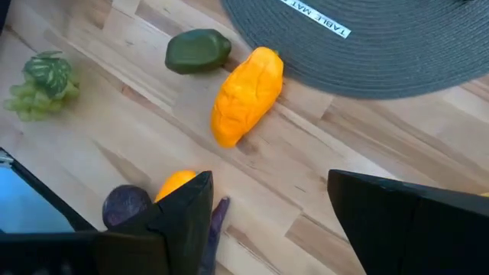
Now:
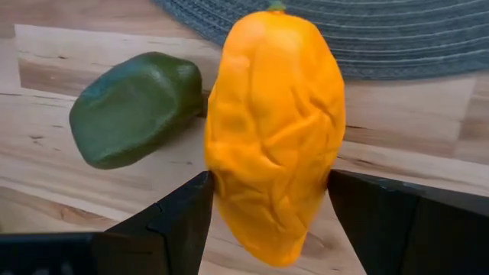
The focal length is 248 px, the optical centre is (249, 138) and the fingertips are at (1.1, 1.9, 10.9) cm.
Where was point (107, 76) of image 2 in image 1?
[193, 32]
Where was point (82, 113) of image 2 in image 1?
[177, 41]
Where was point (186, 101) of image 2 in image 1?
[221, 56]
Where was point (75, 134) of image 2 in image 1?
[168, 48]
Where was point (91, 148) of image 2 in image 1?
[173, 57]
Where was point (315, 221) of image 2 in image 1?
[252, 133]
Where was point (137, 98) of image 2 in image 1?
[203, 46]
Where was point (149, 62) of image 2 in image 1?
[213, 33]
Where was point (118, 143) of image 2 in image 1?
[186, 59]
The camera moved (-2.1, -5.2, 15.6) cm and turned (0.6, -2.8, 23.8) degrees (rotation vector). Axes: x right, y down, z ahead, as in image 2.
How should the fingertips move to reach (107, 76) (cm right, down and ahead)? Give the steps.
Match in image 1: (193, 32)
Lens distortion: small
With the camera's turn undone = (193, 32) rotated by (-0.6, 2.8, -23.8) degrees = (169, 65)
Shift in x = 169 − 107 = 62 px
Pixels from centre = 169 − 249 = -80 px
Depth = (focal length × move right − pixels from centre × move ahead) / shift = (248 × (-2.1) − (-80) × 15.6) / 62 = (-520.8 − (-1248)) / 62 = 727.2 / 62 = 11.7 cm
Right of the camera = (x − centre x) × depth / focal length = (107 − 249) × 11.7 / 248 = -6.7 cm
Down from the camera = (y − centre y) × depth / focal length = (76 − 138) × 11.7 / 248 = -2.9 cm
From the fingertips = (right, down, depth) − fingertips = (-6.7, -2.9, 11.7) − (1.1, 1.9, 10.9) = (-7.8, -4.8, 0.8) cm
Is that point where the fingertips would close? no
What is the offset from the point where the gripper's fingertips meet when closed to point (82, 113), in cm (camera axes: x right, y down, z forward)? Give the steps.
Match in image 1: (177, 41)
Lens distortion: small
With the camera's turn undone = (177, 41) rotated by (-0.6, 2.8, -23.8) degrees = (158, 80)
Shift in x = 158 − 82 = 76 px
Pixels from centre = 158 − 249 = -91 px
Depth = (focal length × move right − pixels from centre × move ahead) / shift = (248 × (-2.1) − (-91) × 15.6) / 76 = (-520.8 − (-1419.6)) / 76 = 898.8 / 76 = 11.8 cm
Right of the camera = (x − centre x) × depth / focal length = (82 − 249) × 11.8 / 248 = -7.9 cm
Down from the camera = (y − centre y) × depth / focal length = (113 − 138) × 11.8 / 248 = -1.2 cm
From the fingertips = (right, down, depth) − fingertips = (-7.9, -1.2, 11.8) − (1.1, 1.9, 10.9) = (-9.0, -3.1, 0.9) cm
Is that point where the fingertips would close? no
